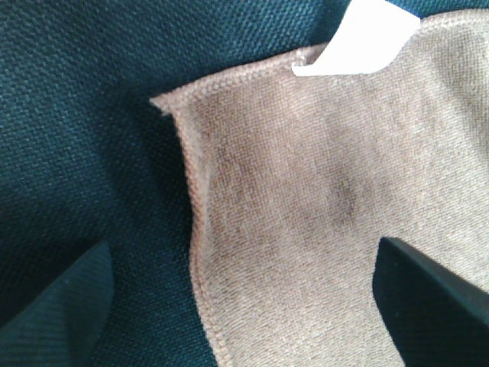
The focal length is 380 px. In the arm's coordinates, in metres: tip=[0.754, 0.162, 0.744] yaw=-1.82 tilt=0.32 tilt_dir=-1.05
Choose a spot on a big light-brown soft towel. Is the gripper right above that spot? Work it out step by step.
Big light-brown soft towel: pixel (308, 168)
Spot straight below the gripper: (234, 253)
Error right in the picture ~ 0.027 m
Error up in the picture ~ 0.029 m
Picture right, in the arm's axes = (cos(yaw), sin(yaw)) = (cos(-1.82), sin(-1.82)) = (-0.247, -0.969)
Picture up, in the arm's axes = (-sin(yaw), cos(yaw)) = (0.969, -0.247)
Move = error right * picture right + error up * picture up = 0.027 * (-0.247, -0.969) + 0.029 * (0.969, -0.247) = (0.021, -0.033) m
New position = tip + move = (0.754, 0.162) + (0.021, -0.033) = (0.775, 0.129) m
Distance to move = sqrt(0.021**2 + (-0.033)**2) = 0.039 m
Lined up (within 0.02 m)? 0.039 >= 0.02, so no
